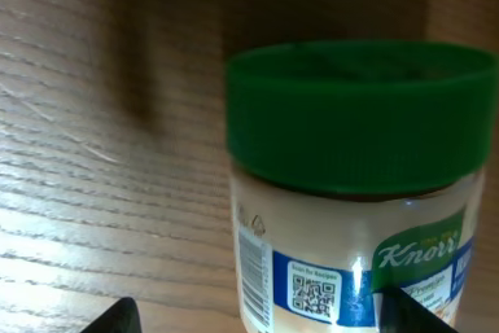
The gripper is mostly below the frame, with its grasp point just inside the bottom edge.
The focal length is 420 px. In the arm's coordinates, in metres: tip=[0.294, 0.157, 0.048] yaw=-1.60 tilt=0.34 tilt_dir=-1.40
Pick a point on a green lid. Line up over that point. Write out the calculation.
Green lid: pixel (362, 115)
Spot straight below the gripper: (195, 220)
Gap right in the image ≈ 0.025 m
Gap up in the image ≈ 0.047 m
Image right, in the arm's axes = (cos(yaw), sin(yaw)) = (cos(-1.60), sin(-1.60)) = (-0.029, -1.000)
Image up, in the arm's axes = (-sin(yaw), cos(yaw)) = (1.000, -0.029)
Move = gap right × image right + gap up × image up = 0.025 × (-0.029, -1.000) + 0.047 × (1.000, -0.029) = (0.046, -0.026) m
Target = tip + move = (0.294, 0.157) + (0.046, -0.026) = (0.340, 0.131) m
Distance to move = √(0.046² + (-0.026)²) = 0.053 m
Lined up to begin with (within 0.02 m)? 0.053 ≥ 0.02, so no
